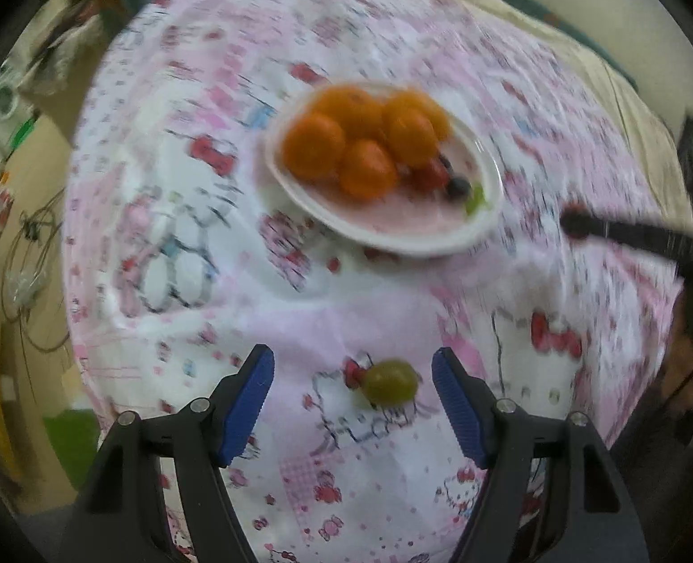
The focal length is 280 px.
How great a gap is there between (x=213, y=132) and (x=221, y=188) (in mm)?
62

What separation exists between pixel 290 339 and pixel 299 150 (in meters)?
0.116

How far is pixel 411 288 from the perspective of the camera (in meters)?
0.182

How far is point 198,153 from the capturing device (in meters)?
0.163

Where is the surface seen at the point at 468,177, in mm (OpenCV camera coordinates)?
(110, -94, 220)

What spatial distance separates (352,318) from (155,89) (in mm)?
292

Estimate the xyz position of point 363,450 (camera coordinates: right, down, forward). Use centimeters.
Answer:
(0.9, 9.8, 13.8)

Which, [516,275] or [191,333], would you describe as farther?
[516,275]

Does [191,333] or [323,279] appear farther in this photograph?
[323,279]

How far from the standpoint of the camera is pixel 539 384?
0.158m

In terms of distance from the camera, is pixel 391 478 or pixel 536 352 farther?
pixel 536 352

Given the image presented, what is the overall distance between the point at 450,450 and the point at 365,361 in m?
0.081

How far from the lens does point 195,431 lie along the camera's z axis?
0.058 meters

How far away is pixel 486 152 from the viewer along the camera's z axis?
216mm

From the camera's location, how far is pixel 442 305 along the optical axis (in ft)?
0.598

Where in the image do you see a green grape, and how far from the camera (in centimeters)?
(389, 380), 14.1 centimeters

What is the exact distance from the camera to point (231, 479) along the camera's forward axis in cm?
11.2

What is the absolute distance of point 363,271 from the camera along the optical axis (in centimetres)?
18.0
